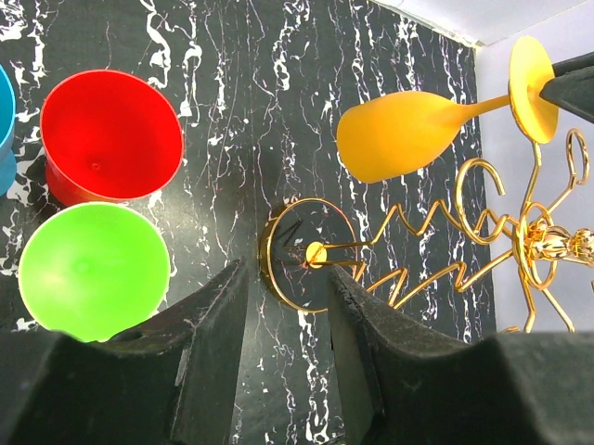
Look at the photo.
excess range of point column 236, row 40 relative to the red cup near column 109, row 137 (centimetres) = 17.1
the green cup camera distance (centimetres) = 30.8
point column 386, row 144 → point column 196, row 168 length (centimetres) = 22.2
